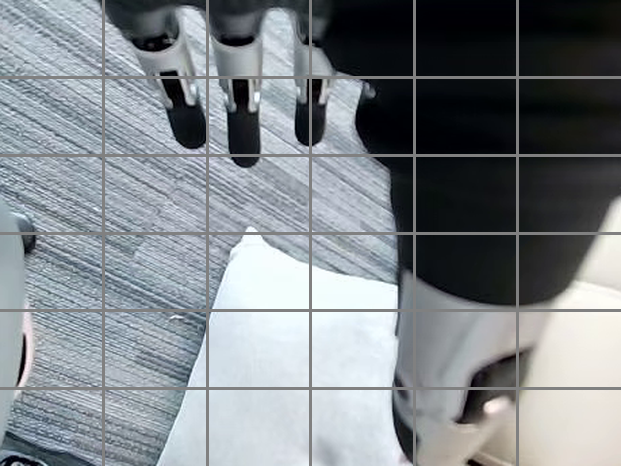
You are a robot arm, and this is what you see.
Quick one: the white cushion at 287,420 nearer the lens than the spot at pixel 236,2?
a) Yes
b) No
b
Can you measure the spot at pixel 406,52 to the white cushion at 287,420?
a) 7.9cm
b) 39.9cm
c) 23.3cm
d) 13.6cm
b
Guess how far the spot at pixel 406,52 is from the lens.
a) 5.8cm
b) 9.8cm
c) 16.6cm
a
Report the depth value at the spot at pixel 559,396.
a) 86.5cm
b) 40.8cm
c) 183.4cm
b
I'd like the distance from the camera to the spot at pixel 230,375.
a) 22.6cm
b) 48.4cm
b
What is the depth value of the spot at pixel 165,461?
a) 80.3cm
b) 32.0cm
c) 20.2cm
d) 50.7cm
d
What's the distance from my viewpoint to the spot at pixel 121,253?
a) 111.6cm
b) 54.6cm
b
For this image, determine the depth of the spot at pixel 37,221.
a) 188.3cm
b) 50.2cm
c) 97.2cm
b
